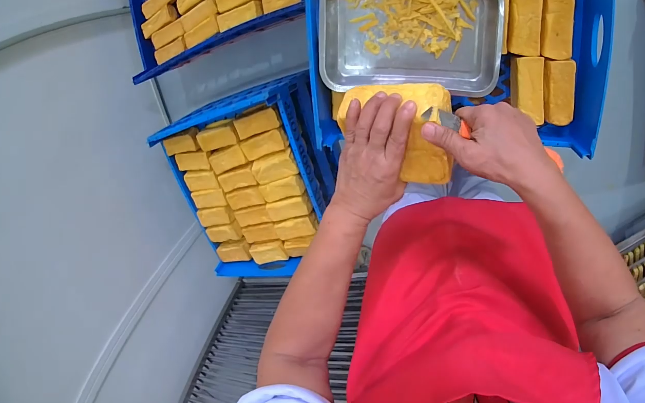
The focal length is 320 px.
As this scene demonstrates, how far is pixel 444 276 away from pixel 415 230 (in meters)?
0.144

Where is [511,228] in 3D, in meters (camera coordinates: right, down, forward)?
(0.339, 0.054, 0.499)

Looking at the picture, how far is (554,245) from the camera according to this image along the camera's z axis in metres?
0.253

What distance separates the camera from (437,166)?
0.368 metres

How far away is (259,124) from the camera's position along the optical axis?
2.617 ft

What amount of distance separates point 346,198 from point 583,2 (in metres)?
0.605

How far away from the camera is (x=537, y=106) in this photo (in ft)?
1.553

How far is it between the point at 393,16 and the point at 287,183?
527mm

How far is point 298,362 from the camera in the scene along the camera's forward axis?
329 millimetres

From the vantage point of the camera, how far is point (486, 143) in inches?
10.97

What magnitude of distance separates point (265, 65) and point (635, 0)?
1321 millimetres

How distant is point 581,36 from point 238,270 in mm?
1198

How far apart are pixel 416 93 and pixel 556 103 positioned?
0.359 metres

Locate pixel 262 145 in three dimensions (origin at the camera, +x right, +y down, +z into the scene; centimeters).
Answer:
(-16.2, -14.4, 82.4)

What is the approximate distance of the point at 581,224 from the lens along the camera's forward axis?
23.2cm

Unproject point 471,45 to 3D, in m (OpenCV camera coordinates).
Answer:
(0.248, -0.274, 0.454)

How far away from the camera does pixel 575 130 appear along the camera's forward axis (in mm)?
476

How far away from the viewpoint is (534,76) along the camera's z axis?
1.483 feet
